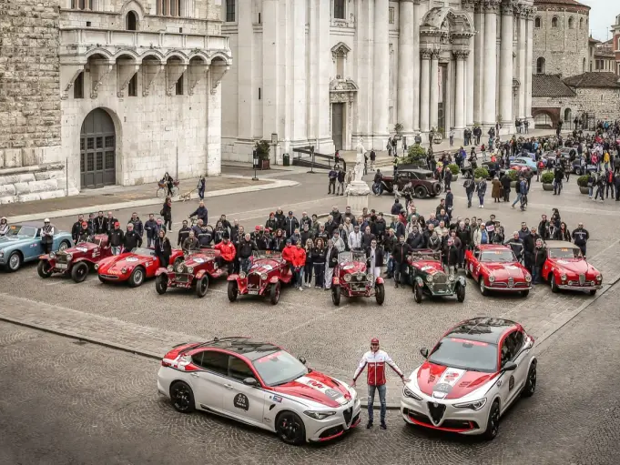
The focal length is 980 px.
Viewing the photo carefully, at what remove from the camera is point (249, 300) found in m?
24.8

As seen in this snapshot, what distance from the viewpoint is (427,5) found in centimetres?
7232

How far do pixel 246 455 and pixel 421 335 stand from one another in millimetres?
7887

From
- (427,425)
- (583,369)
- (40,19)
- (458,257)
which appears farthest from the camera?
(40,19)

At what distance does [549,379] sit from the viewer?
18443 millimetres

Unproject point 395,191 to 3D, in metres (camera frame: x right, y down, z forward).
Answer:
(3.64, -1.74, 41.66)

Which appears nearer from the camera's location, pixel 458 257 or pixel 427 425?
pixel 427 425

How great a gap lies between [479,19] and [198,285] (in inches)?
2355

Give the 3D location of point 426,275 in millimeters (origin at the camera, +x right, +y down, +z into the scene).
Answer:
(2953, 1084, 24790)

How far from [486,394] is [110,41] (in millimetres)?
31966

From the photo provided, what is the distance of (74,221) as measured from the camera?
36275mm

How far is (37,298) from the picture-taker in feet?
80.7

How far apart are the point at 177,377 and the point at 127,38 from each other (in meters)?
30.4

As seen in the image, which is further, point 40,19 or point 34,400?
point 40,19

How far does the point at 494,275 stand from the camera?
82.7 feet

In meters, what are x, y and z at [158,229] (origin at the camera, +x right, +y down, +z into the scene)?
(-4.60, -0.08, 29.68)

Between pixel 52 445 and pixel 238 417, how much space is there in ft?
9.53

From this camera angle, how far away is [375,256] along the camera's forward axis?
27469mm

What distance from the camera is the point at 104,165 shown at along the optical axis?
45956 mm

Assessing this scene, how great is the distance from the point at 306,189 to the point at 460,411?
33.2m

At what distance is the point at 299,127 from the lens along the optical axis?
59.5m

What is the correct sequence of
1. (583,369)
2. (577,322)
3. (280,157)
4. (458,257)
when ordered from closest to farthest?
(583,369), (577,322), (458,257), (280,157)

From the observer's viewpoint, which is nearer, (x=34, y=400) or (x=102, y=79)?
(x=34, y=400)
